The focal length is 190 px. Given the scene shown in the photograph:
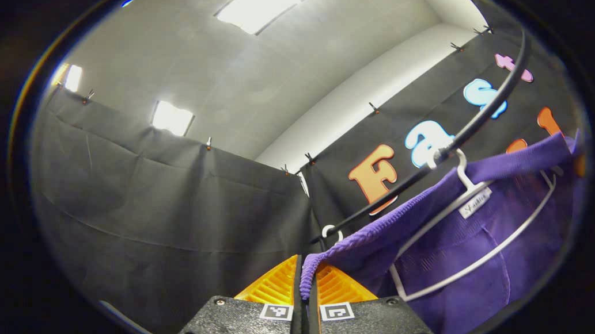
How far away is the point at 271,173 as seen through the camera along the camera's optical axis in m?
1.013

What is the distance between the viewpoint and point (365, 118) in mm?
964

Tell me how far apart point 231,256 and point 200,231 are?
154mm

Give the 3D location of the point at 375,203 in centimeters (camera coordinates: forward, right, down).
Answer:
(32.1, 14.8, 8.0)

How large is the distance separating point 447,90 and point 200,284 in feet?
4.575

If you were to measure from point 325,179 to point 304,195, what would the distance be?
0.165 metres

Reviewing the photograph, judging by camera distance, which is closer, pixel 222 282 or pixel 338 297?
pixel 338 297

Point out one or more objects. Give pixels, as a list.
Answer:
- black rail [493, 107]
- purple garment [458, 245]

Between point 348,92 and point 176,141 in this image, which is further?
point 348,92

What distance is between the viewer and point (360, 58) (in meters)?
1.488

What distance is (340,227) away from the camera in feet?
1.297

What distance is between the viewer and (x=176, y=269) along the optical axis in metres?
0.407

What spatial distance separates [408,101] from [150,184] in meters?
1.241

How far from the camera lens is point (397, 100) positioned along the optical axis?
2.736 ft

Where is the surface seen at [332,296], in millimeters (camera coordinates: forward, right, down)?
(78, 18, 84)

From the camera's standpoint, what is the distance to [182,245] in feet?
1.579

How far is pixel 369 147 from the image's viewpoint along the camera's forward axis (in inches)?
35.49

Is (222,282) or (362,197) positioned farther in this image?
(362,197)
